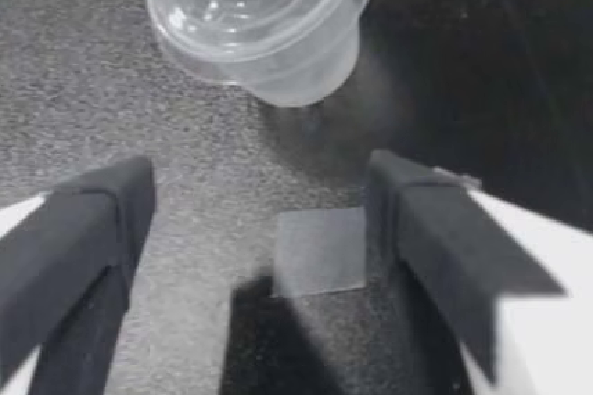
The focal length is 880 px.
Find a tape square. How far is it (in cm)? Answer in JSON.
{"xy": [320, 250], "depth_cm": 17.3}
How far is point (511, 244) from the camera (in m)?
0.08
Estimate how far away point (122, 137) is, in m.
0.20
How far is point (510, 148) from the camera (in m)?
0.17
